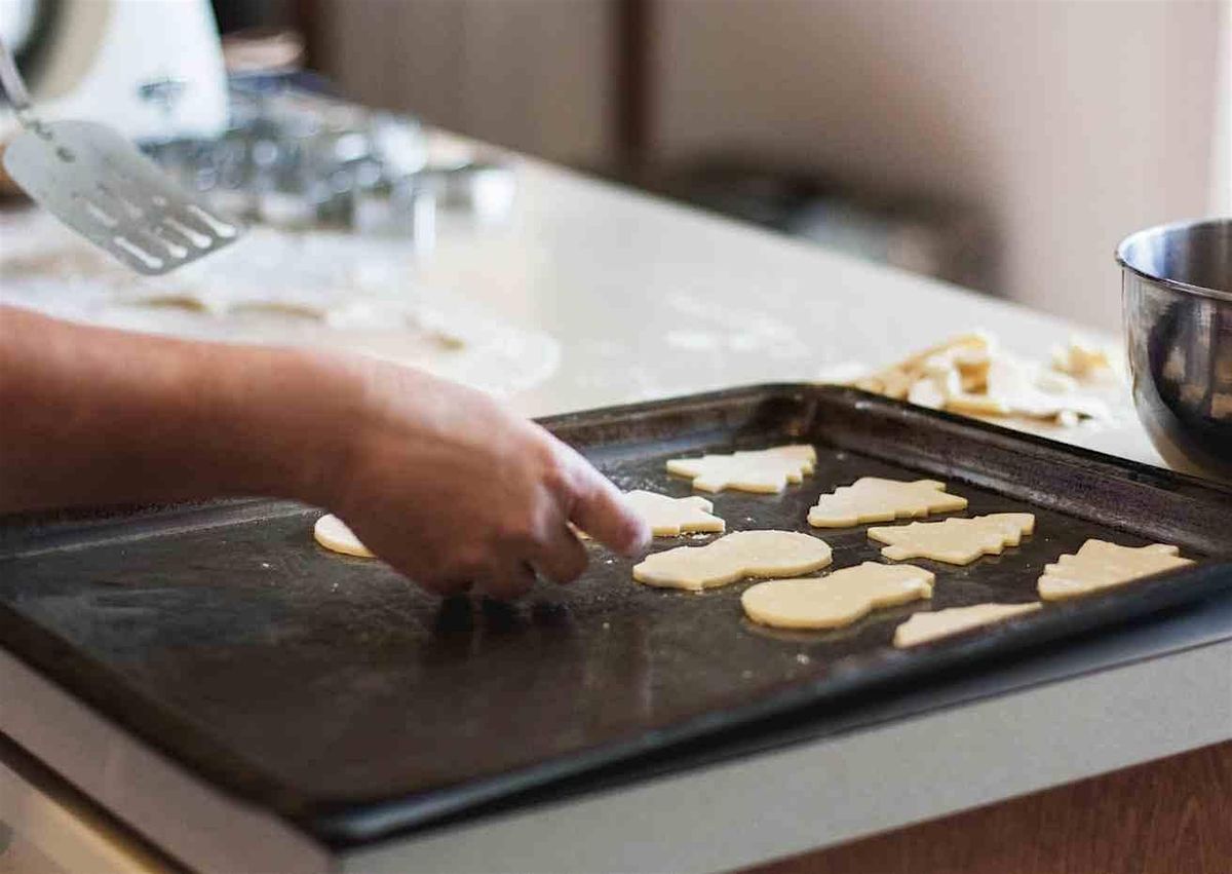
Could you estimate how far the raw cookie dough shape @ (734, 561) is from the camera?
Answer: Approximately 116 cm
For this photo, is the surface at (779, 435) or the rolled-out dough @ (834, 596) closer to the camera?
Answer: The rolled-out dough @ (834, 596)
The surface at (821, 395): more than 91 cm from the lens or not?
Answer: Yes
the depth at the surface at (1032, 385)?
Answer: Approximately 147 cm
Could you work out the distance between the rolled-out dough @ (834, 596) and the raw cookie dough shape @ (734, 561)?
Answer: Approximately 6 cm
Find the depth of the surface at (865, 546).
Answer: Approximately 120 cm
